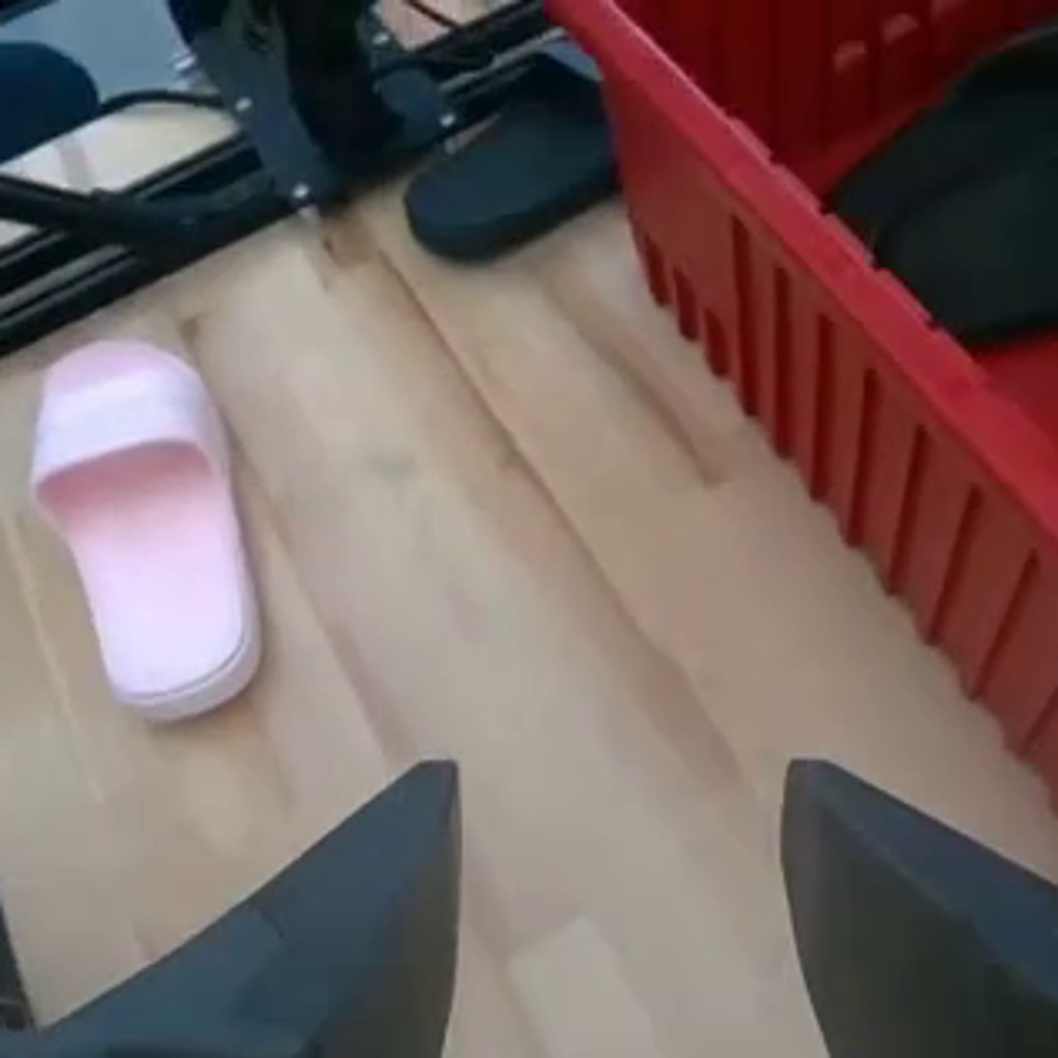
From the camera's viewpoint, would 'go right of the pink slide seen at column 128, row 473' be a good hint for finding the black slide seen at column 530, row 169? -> Yes
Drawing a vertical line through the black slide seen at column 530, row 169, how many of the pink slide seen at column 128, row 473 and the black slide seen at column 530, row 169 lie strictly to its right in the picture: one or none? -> None
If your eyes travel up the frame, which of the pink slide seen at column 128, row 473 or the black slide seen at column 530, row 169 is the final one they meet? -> The black slide
